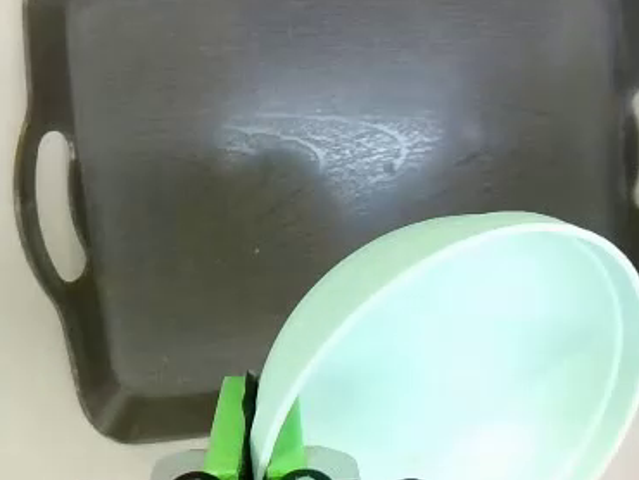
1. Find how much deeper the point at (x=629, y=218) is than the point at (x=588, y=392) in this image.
0.234 meters
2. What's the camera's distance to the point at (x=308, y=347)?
0.126 meters
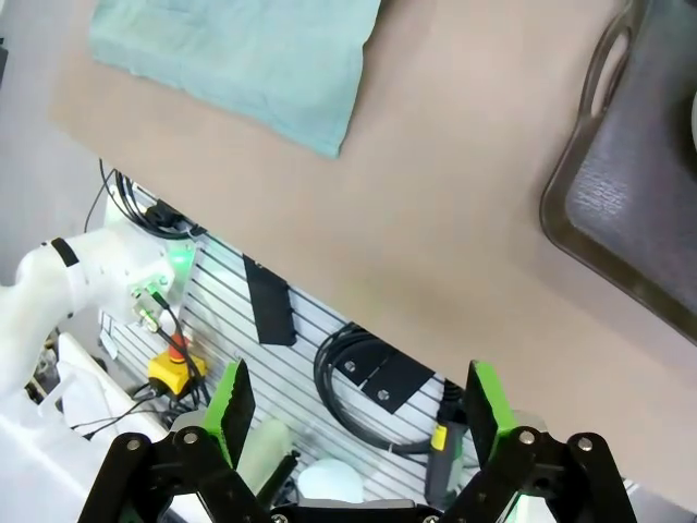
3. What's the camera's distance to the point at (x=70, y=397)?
0.783 meters
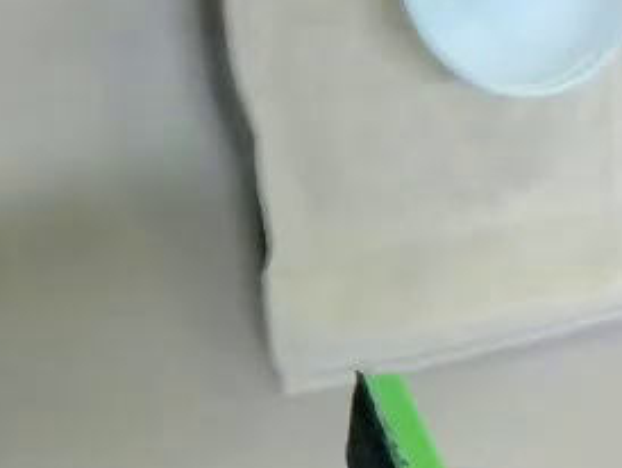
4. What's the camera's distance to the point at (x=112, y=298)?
0.393 meters
